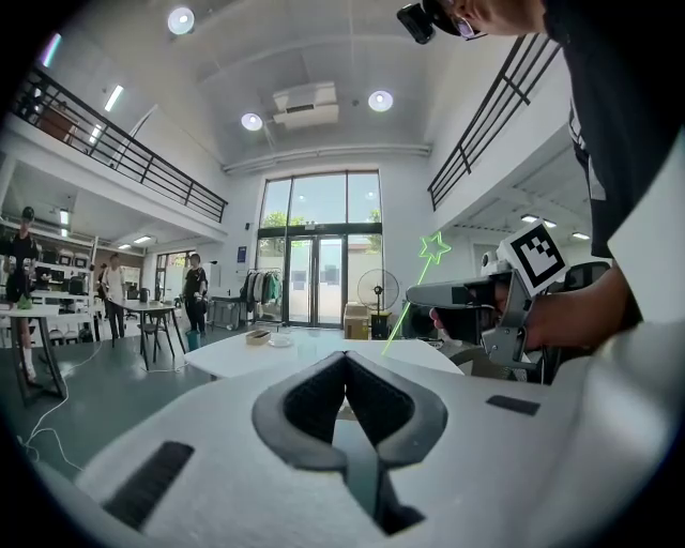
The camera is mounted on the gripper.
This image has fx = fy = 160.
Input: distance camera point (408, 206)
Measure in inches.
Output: about 159 inches
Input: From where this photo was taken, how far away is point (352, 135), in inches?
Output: about 159 inches
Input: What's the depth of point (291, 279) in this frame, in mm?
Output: about 4423 millimeters
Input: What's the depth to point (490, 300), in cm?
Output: about 15 centimeters
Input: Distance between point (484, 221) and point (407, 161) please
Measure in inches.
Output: about 110 inches
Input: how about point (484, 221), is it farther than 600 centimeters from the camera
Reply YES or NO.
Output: NO
